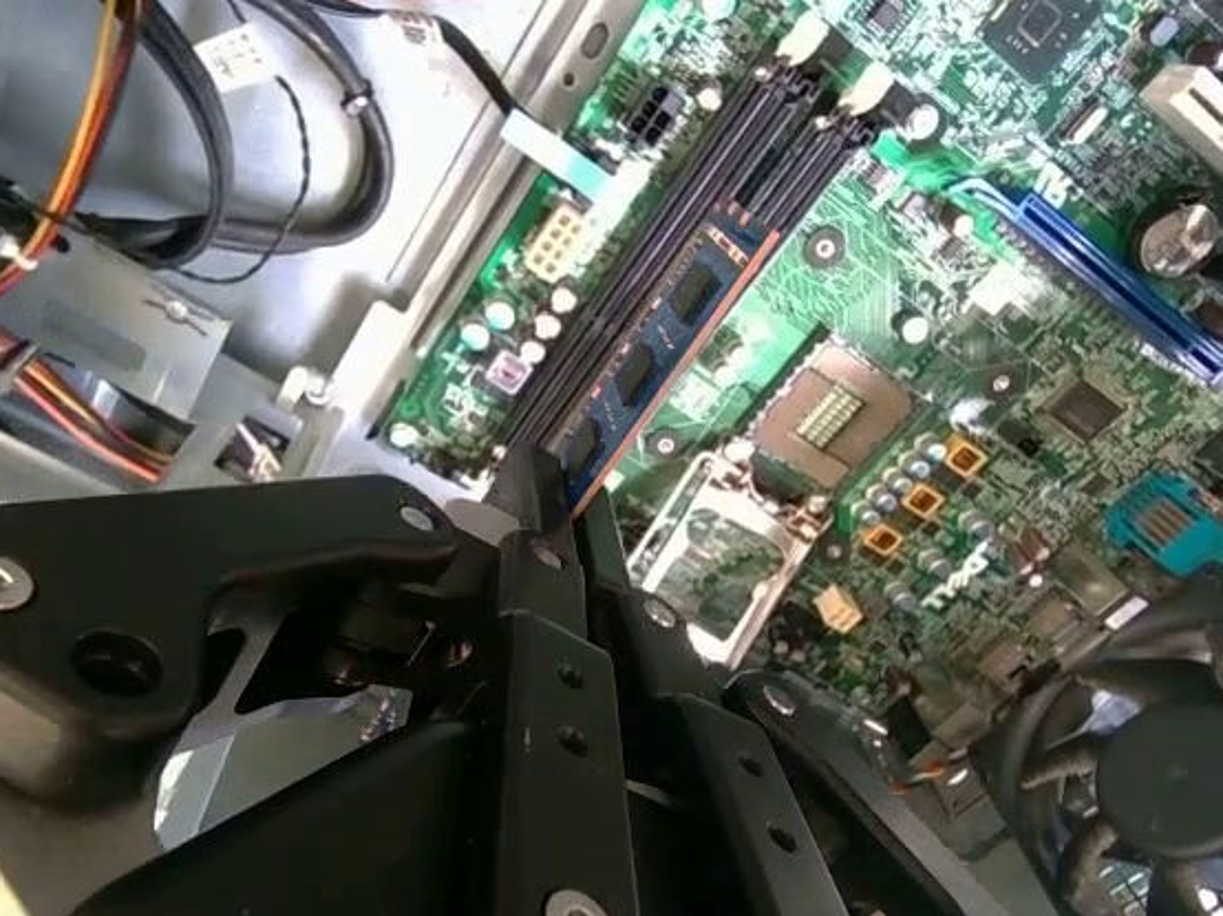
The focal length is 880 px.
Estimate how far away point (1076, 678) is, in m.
0.266
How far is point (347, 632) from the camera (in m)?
0.109
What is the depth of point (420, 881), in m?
0.068
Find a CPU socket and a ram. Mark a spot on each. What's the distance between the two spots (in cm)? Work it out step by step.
CPU socket: pixel (817, 422), depth ≈ 28.0 cm
Ram: pixel (661, 354), depth ≈ 14.6 cm
Gap in the image plane ≈ 7.3 cm
Depth gap = 28.0 − 14.6 = 13.4 cm
Distance = √(gap in the image plane² + depth gap²) = √(7.3² + 13.4²) = 15.3 cm
